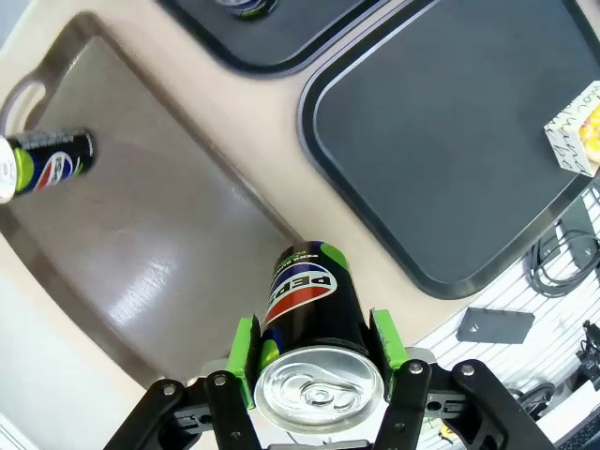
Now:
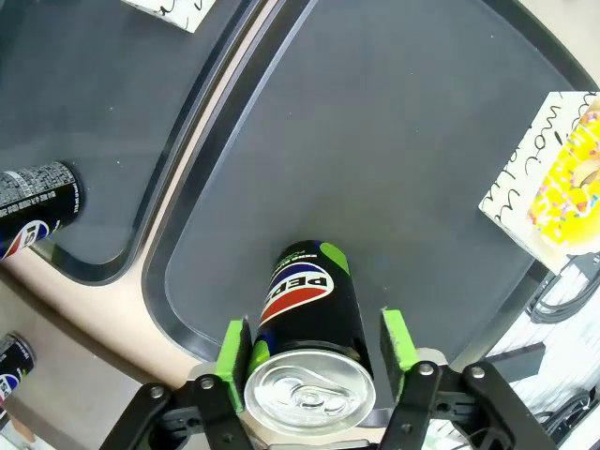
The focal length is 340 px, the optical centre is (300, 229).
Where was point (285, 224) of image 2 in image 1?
[431, 84]
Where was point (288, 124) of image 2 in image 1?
[452, 24]
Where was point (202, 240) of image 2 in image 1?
[368, 73]
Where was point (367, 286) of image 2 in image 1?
[468, 153]
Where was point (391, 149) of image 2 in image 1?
[505, 67]
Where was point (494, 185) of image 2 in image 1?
[555, 118]
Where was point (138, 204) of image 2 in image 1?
[325, 29]
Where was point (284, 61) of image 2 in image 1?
out of view
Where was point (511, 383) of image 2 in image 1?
[498, 347]
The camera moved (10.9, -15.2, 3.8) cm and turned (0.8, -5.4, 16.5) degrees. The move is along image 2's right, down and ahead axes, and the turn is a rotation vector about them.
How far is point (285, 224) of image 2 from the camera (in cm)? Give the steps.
Match in image 1: (431, 84)
Lens distortion: too large to triangulate
Depth by eye ~ 22.0 cm
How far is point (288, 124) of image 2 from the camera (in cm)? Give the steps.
Match in image 1: (452, 24)
Lens distortion: too large to triangulate
Depth by eye ~ 19.9 cm
